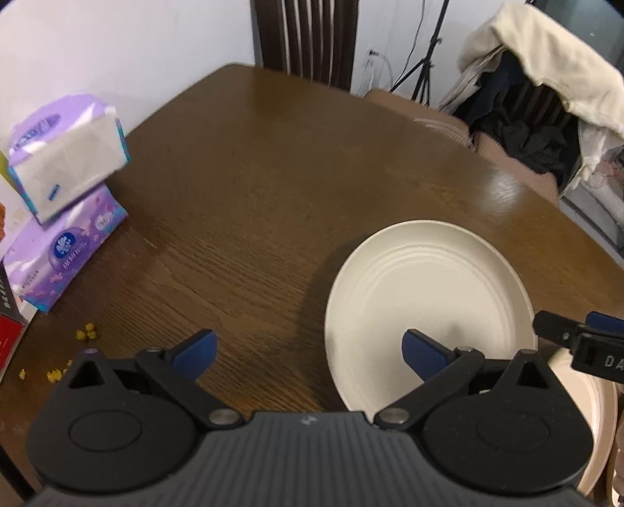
At what distance from the camera does the cream plate seen at (425,289) appear?
around 0.233 m
How far into the scene is the wooden table seen at (273,176), counting from the camera?
around 0.287 m
Camera-wise, the point at (456,50) or the point at (401,369), which is closer?
the point at (401,369)
